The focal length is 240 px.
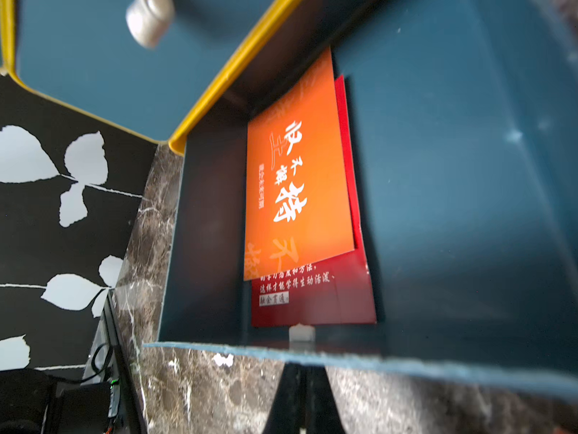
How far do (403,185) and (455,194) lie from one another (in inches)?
0.88

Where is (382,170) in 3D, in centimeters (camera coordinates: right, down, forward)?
(4.8, -2.2, 12.3)

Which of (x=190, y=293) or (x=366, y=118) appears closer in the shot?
(x=366, y=118)

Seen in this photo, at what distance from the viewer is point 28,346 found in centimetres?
52.0

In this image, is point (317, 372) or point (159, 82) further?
point (159, 82)

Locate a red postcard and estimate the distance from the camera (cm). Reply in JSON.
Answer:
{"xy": [315, 296], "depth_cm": 14.0}

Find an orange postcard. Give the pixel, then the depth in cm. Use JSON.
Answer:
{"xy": [296, 180], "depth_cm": 16.8}

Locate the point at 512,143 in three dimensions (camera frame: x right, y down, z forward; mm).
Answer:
(83, -25, 87)

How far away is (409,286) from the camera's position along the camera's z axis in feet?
0.345

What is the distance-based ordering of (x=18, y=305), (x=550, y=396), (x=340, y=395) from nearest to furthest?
(x=550, y=396) < (x=340, y=395) < (x=18, y=305)

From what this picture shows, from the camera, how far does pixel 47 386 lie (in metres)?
0.307

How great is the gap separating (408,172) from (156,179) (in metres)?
0.505

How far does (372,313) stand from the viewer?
11.5cm

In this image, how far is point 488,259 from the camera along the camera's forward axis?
3.40 inches

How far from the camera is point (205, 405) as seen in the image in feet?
0.679

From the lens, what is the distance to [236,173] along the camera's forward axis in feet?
0.682

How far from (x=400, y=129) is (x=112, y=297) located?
2.080 ft

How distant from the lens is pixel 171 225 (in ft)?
1.223

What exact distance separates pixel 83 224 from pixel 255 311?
562 mm
